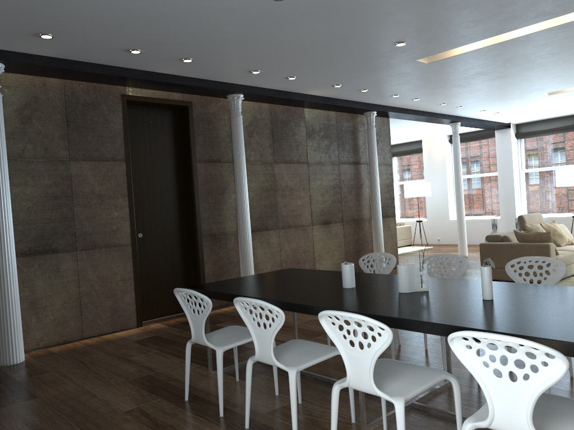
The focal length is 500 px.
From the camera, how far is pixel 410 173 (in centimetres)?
1479

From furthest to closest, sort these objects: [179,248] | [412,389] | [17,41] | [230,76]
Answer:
[179,248] → [230,76] → [17,41] → [412,389]

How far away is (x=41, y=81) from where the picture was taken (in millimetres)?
5331

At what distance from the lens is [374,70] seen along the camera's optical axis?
250 inches

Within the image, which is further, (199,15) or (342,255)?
(342,255)

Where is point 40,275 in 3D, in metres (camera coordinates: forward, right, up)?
(5.26, -2.61, -0.64)

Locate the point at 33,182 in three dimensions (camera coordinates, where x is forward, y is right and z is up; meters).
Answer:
(5.25, -2.67, 0.35)

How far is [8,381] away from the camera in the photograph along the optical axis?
4.25 metres

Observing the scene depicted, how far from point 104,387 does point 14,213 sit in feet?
7.47

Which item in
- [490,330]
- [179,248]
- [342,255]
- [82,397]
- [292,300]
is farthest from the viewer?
[342,255]

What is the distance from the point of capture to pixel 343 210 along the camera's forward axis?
336 inches

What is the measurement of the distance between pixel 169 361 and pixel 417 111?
6.90 m

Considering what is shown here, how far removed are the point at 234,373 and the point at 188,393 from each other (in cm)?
48

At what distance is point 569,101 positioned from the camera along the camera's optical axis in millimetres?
9615

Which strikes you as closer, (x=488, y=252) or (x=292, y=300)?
(x=292, y=300)

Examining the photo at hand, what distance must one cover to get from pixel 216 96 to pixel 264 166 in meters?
1.25

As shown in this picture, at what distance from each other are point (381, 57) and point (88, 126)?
346 centimetres

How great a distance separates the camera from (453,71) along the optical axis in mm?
6674

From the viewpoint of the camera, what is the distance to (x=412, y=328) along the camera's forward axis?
2448 mm

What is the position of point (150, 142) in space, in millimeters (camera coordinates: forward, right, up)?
(6420, -1763, 937)

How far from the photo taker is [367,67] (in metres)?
6.19

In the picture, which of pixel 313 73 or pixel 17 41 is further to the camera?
pixel 313 73

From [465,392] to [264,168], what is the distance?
4726mm
